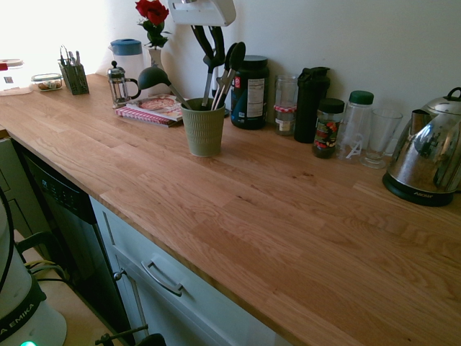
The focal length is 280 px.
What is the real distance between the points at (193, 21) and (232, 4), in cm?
12.1
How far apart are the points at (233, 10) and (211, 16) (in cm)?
5.2
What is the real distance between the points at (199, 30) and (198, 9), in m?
0.06
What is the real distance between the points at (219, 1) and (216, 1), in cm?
0.7
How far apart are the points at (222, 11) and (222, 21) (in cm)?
2.6
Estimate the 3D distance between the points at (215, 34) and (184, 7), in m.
0.10
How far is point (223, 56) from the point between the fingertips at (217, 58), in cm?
2.2
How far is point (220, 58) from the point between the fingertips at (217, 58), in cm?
2.2
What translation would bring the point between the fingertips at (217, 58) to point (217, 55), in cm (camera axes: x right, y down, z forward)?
0.1, 0.2, -2.8
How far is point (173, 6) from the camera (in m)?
0.70
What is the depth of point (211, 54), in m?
0.76
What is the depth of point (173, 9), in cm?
70.7
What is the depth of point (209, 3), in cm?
61.5
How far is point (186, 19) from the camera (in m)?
0.70
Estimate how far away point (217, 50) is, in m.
0.72
